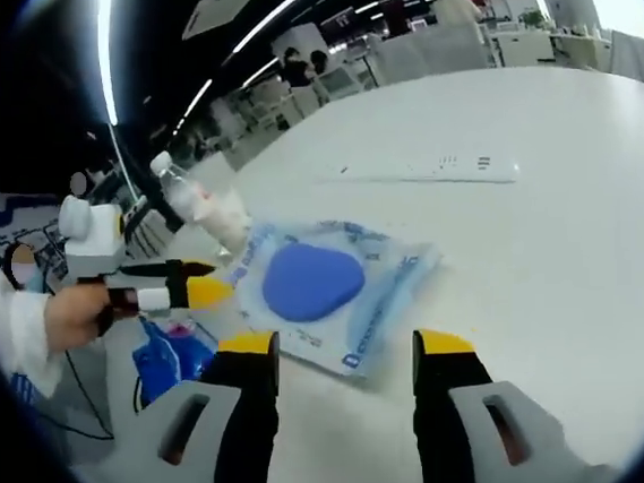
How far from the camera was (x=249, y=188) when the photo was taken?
0.533 m

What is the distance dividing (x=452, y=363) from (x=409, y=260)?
98 millimetres

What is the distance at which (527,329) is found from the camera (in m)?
0.094

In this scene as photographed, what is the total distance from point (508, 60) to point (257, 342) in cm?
306.9

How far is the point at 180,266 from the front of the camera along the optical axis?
22.9 centimetres

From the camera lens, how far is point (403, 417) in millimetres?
102

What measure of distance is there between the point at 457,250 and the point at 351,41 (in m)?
3.675

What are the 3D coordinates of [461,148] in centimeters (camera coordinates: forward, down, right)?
(24.4, -11.4, 17.2)

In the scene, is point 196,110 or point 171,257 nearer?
point 171,257

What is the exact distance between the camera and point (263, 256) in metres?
0.266

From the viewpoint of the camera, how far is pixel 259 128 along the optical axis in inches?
183.62

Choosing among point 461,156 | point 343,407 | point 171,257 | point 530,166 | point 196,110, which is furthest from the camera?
point 196,110

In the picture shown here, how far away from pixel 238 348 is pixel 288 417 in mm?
92

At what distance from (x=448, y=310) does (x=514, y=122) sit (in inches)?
11.62

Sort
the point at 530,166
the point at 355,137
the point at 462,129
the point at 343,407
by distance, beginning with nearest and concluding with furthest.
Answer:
the point at 343,407, the point at 530,166, the point at 462,129, the point at 355,137

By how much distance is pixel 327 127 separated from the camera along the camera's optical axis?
600mm

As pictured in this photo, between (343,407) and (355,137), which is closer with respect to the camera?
(343,407)

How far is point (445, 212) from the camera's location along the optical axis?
19.3 centimetres

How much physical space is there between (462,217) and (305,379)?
18.0 cm

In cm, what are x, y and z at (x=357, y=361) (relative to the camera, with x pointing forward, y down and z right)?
(12.4, 6.9, 1.9)

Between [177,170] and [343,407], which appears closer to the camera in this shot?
[343,407]

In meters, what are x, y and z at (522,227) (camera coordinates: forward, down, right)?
(0.137, -0.008, 0.154)

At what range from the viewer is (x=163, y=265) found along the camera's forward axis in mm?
220
